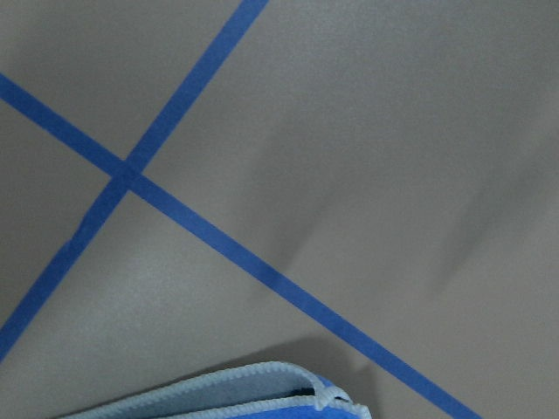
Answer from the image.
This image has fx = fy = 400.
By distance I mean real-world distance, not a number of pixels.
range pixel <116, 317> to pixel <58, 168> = 3.3 inches
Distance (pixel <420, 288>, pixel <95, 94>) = 7.8 inches
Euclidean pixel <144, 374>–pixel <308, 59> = 7.4 inches
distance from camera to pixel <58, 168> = 7.9 inches
